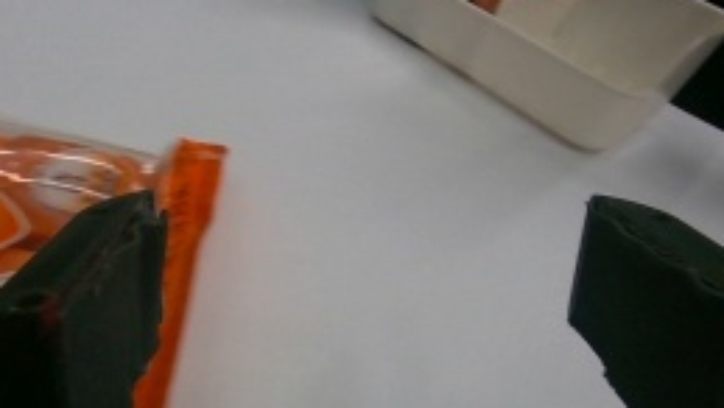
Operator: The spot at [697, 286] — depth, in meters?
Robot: 0.078 m
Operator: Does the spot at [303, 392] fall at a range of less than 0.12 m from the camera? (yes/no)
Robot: no
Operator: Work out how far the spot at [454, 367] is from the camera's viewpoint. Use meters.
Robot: 0.243 m
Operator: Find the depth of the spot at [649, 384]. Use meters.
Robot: 0.086 m
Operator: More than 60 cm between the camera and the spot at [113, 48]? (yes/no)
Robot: no
